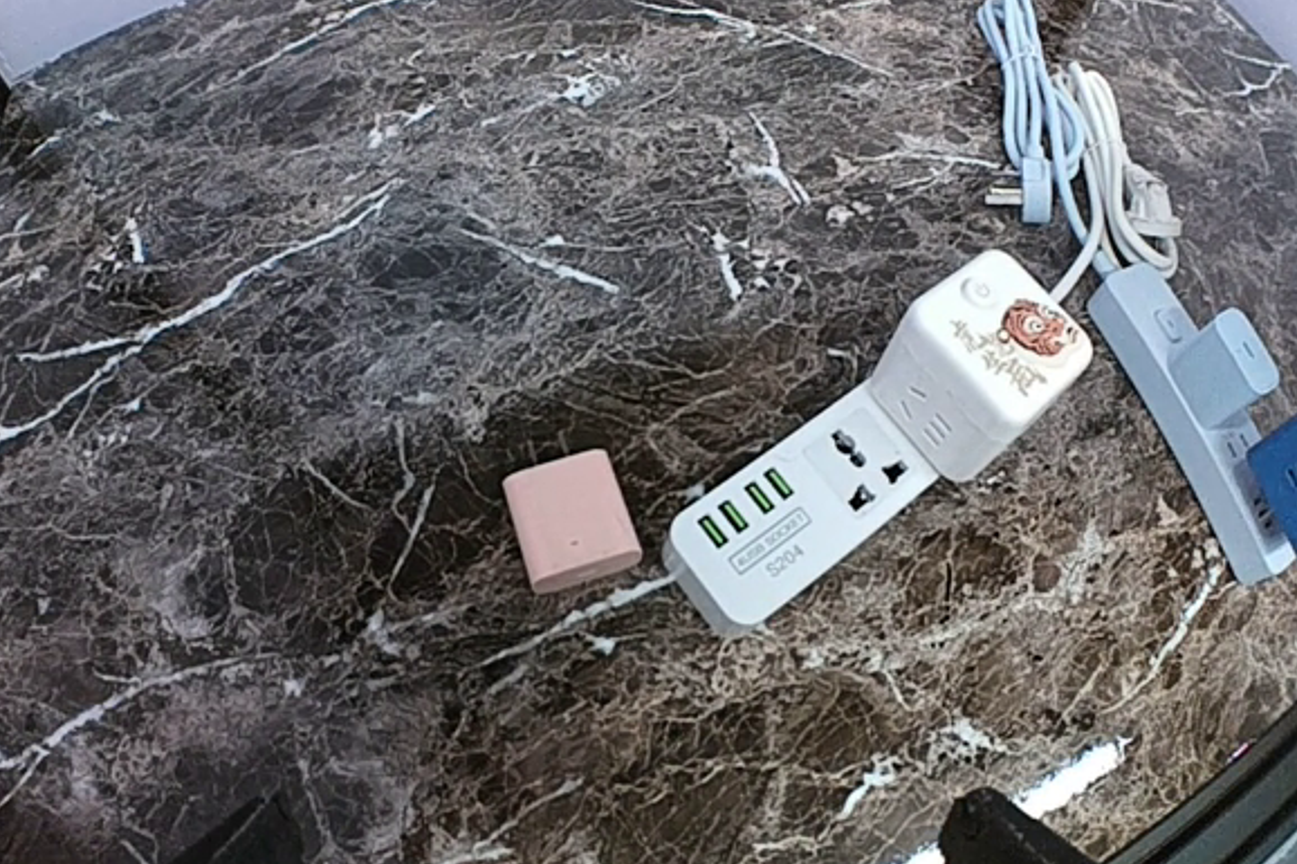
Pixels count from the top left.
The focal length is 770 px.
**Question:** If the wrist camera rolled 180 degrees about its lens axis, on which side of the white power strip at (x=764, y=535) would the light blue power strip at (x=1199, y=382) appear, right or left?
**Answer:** left

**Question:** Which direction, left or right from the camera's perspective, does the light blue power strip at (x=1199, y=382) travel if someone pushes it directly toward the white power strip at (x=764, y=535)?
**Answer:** left

